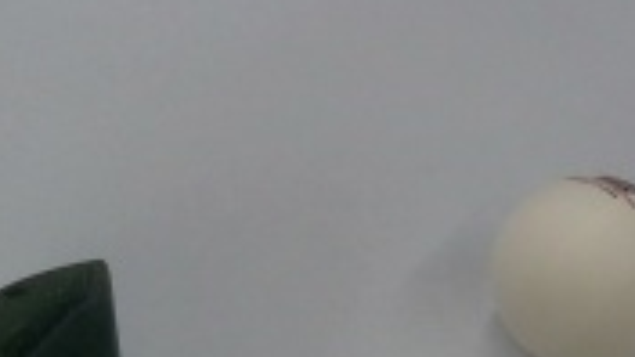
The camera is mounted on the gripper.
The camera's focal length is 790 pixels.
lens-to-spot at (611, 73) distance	26 cm
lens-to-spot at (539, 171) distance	21 cm
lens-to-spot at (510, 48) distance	26 cm
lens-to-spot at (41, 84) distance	23 cm
